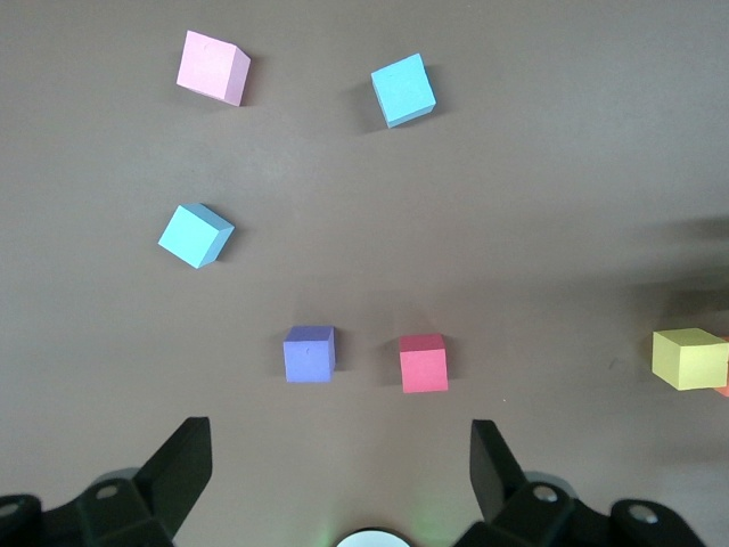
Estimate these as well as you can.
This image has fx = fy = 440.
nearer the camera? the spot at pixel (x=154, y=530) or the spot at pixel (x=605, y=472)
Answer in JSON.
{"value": "spot at pixel (x=154, y=530)"}
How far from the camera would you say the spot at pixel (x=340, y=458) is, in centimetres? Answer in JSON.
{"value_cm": 69.0}
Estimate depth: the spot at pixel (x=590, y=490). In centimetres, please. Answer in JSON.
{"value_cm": 68.2}
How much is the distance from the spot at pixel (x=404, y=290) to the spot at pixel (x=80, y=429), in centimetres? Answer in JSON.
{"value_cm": 56.6}
